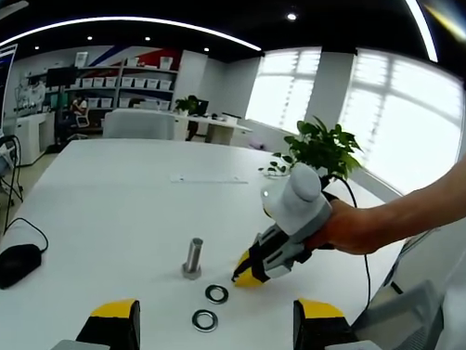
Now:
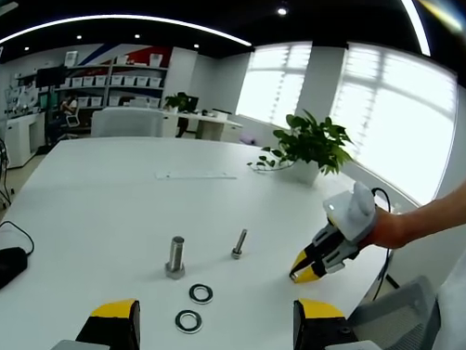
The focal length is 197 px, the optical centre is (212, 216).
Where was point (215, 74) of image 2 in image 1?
[225, 78]
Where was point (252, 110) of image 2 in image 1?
[261, 114]
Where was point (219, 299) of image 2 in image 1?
[234, 299]
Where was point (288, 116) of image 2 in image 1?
[298, 122]
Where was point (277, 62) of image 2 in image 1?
[286, 67]
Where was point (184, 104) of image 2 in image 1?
[194, 107]
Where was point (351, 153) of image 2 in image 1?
[360, 160]
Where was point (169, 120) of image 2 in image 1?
[179, 123]
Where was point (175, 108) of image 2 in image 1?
[186, 111]
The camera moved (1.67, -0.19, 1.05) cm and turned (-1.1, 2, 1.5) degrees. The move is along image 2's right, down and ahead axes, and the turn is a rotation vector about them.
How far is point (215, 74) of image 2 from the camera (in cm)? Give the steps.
Match in image 1: (225, 78)
Lens distortion: too large to triangulate
Depth by eye ≈ 438.9 cm
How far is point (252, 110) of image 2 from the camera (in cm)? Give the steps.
Match in image 1: (261, 114)
Lens distortion: too large to triangulate
Depth by eye ≈ 352.7 cm
